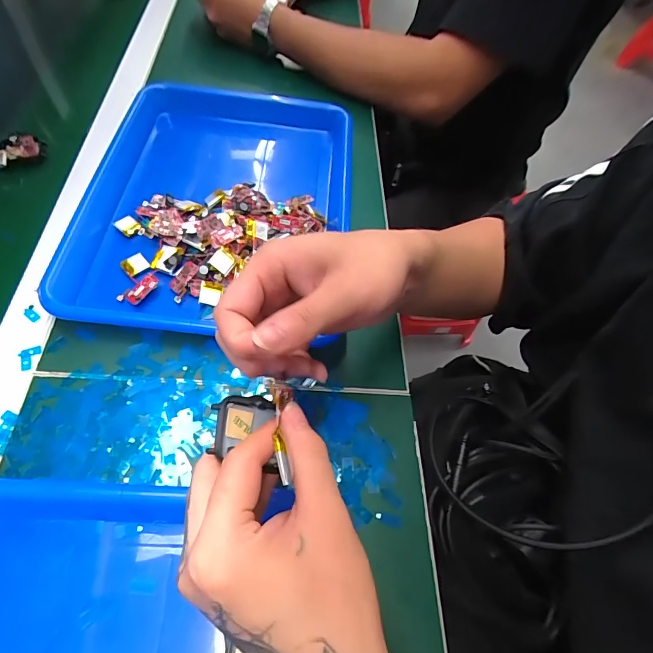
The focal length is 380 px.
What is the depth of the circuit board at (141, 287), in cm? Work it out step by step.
Opposite edges: (128, 302), (156, 276)
True size: about 3.3 cm
Size in the image = sqrt((156 - 128)^2 + (302 - 276)^2) = 38 px
Depth = focal length * true size / size in the image = 380 * 3.3 / 38 = 33.0 cm
